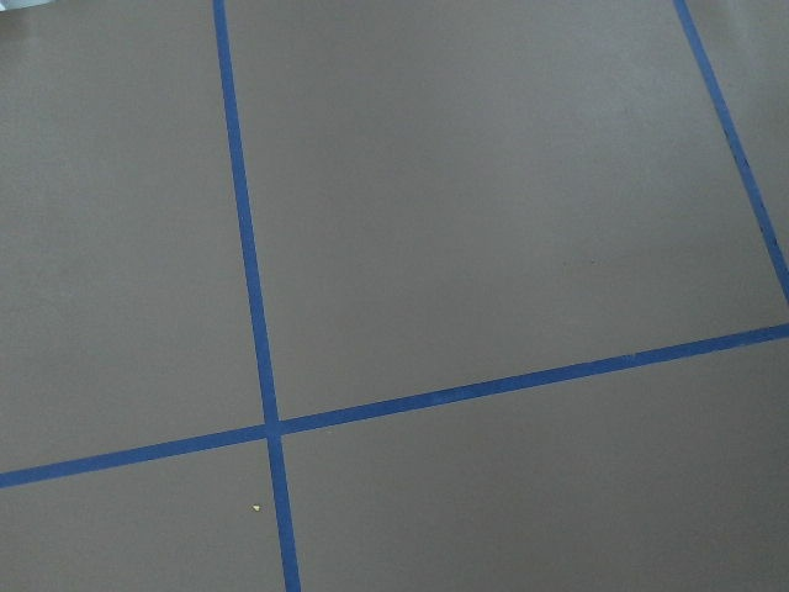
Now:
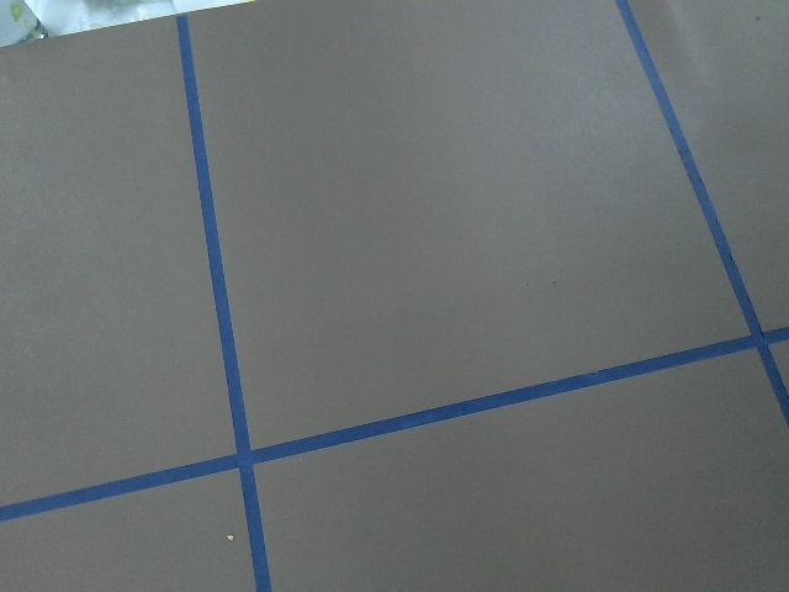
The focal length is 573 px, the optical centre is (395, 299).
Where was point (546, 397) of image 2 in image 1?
[582, 378]
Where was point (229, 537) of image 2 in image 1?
[256, 507]
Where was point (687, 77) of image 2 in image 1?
[734, 55]
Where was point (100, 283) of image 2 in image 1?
[129, 247]
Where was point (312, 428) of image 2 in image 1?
[342, 401]
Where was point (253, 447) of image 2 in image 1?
[281, 417]
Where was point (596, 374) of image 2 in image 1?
[633, 356]
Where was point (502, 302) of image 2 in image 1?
[538, 280]
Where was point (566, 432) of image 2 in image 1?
[601, 414]
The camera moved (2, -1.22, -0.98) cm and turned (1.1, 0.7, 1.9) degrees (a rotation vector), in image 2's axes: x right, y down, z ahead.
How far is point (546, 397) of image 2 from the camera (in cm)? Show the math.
Same point in image 1: (582, 378)
Lens distortion: small
Without the rotation = (582, 378) rotated by (-1.1, -0.7, -1.9) degrees = (577, 383)
Disparity in x = 577 - 546 = 31 px
Pixels from centre = 577 - 395 = 182 px
Depth = (focal length * move right - pixels from centre * move ahead) / disparity = (573 * 2 - 182 * (-0.98)) / 31 = (1146 - (-178.36)) / 31 = 1324.36 / 31 = 42.7 cm
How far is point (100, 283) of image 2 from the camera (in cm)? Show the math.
Same point in image 1: (129, 247)
Lens distortion: small
Without the rotation = (129, 247) rotated by (-1.1, -0.7, -1.9) degrees = (119, 267)
Disparity in x = 119 - 100 = 19 px
Pixels from centre = 119 - 395 = -276 px
Depth = (focal length * move right - pixels from centre * move ahead) / disparity = (573 * 2 - (-276) * (-0.98)) / 19 = (1146 - 270.48) / 19 = 875.52 / 19 = 46.1 cm
